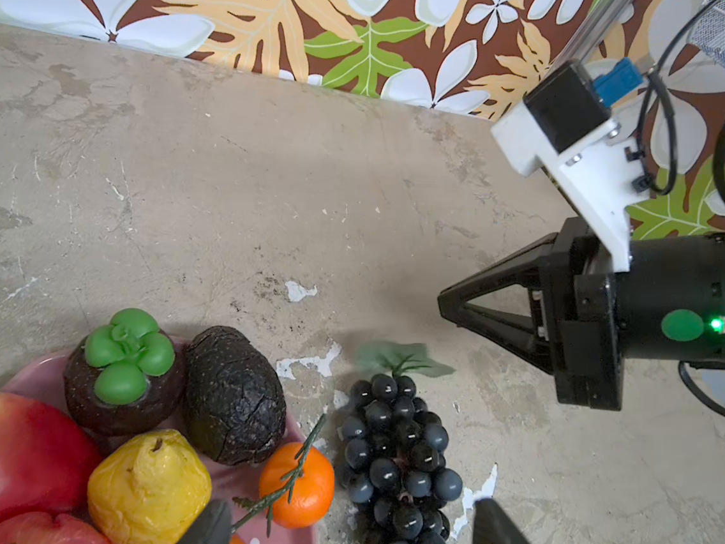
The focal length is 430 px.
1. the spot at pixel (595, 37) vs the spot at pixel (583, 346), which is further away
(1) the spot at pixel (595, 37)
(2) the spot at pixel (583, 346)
(1)
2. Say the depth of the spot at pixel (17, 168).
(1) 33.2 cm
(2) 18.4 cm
(1)
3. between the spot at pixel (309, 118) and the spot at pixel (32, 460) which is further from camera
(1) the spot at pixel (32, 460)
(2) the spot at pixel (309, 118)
(2)
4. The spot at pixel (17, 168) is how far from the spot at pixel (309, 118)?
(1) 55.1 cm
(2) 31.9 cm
(2)
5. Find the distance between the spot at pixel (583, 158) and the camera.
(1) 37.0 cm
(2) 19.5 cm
(2)
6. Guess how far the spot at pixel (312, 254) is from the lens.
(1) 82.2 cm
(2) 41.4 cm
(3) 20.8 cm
(2)
